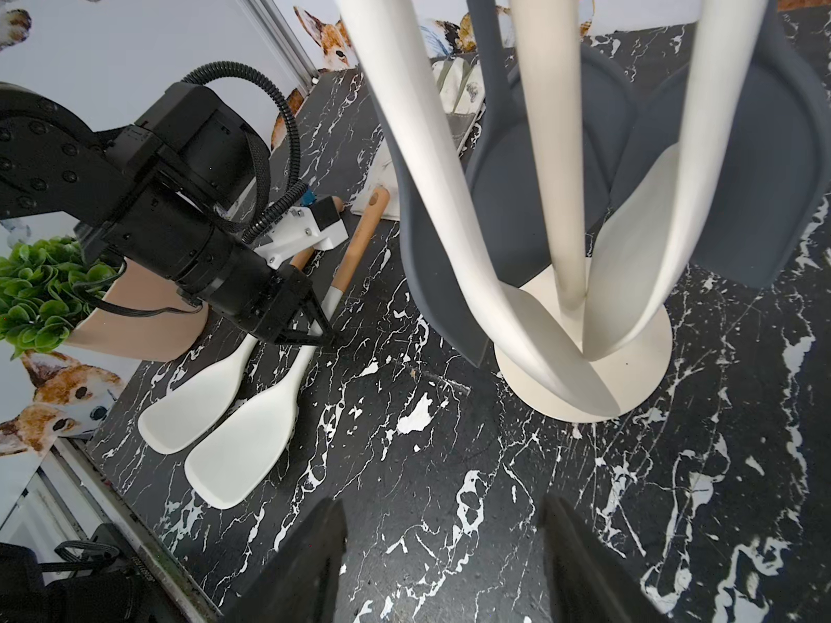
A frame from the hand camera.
the spatula @ (245, 448) left or right of hand: left
the spatula @ (245, 448) distance along gripper axis: 19 centimeters
